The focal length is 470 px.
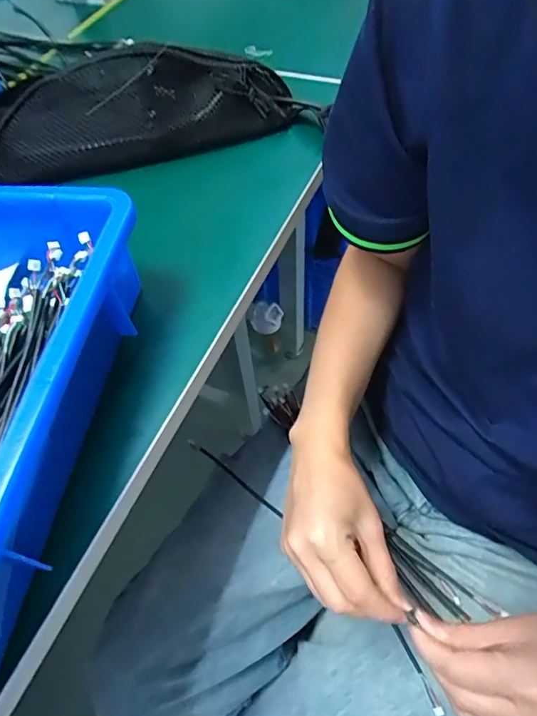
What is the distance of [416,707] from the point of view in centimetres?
38.6

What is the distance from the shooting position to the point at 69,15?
2.390 ft

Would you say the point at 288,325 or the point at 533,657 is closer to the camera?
the point at 533,657

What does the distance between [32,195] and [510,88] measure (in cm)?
27.8

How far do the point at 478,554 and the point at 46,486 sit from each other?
1.138ft

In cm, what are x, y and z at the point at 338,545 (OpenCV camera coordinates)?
(4.2, 11.3, 29.0)

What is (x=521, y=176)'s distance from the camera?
0.236 meters

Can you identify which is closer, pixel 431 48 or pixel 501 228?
pixel 431 48

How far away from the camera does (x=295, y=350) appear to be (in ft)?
3.659

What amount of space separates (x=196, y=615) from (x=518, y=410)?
0.298 m

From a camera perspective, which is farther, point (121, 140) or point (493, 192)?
point (121, 140)

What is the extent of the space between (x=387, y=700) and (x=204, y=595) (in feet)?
0.554

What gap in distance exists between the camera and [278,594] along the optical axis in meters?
0.429

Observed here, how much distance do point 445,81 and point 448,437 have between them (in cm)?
26.1

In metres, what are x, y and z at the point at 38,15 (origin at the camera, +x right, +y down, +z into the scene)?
(-0.339, -0.506, 0.672)

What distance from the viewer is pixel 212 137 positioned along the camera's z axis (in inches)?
17.04

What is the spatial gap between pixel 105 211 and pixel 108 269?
5.8cm

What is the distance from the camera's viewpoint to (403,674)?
39.4cm

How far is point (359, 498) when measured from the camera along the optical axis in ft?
1.047

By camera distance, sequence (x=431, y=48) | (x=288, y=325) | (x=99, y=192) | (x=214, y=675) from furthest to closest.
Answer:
(x=288, y=325), (x=214, y=675), (x=99, y=192), (x=431, y=48)

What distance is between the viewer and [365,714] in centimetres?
39.3

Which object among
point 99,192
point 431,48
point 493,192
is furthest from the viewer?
point 99,192

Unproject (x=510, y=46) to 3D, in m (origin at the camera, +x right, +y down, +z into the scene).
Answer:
(0.107, -0.138, 0.210)
